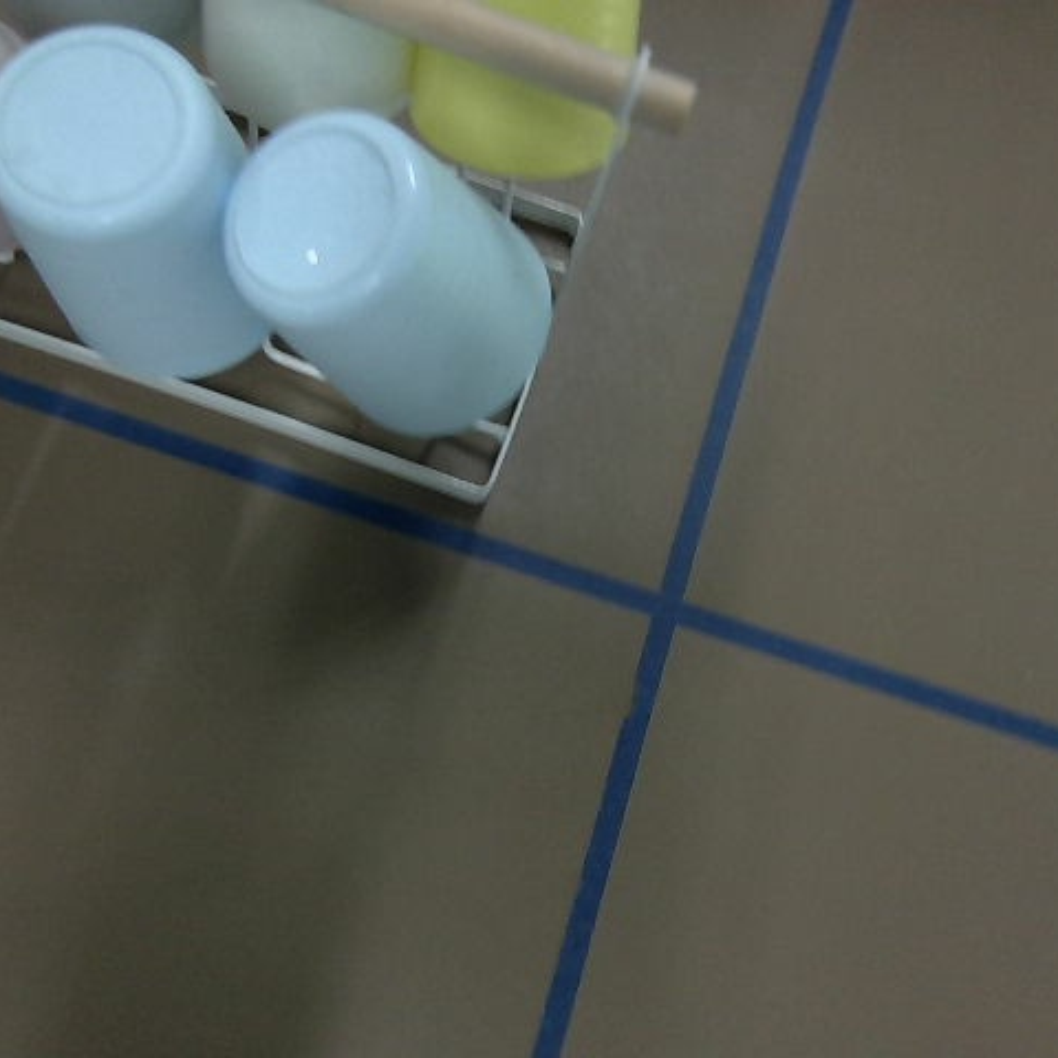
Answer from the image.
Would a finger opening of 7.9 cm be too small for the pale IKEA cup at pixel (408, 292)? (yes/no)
no

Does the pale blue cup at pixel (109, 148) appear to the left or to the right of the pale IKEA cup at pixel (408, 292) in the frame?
left

